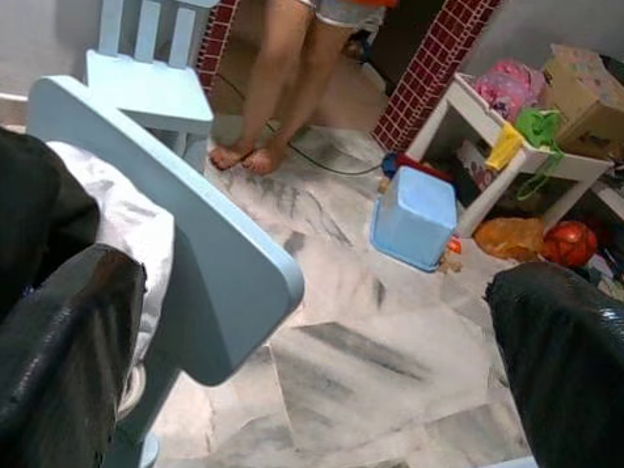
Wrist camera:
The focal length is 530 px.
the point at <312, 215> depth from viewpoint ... 67 inches
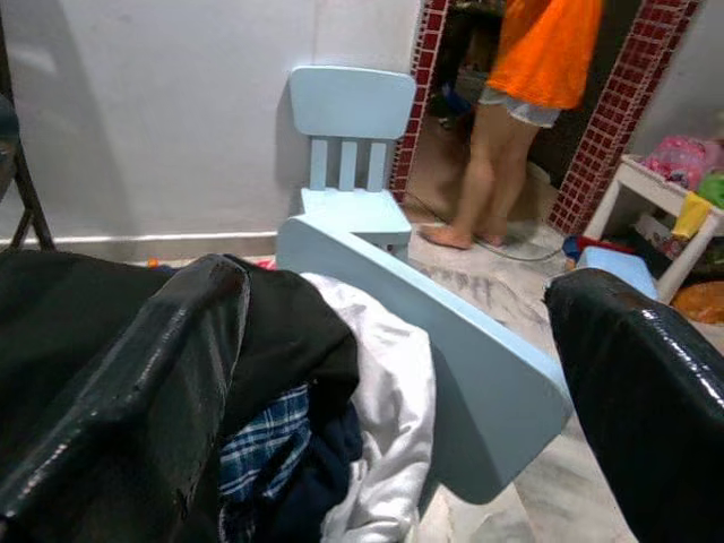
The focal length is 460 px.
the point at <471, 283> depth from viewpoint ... 64 inches
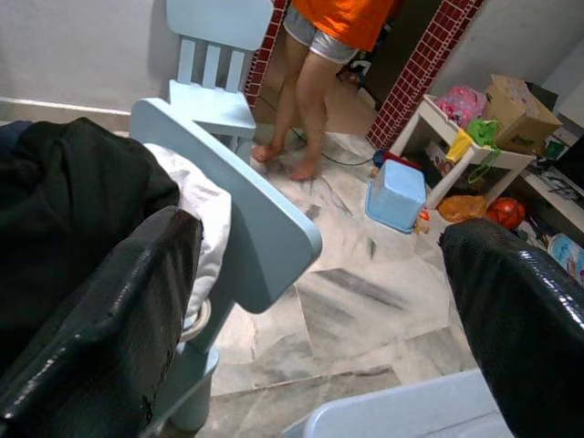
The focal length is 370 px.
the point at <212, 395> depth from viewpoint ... 36 inches
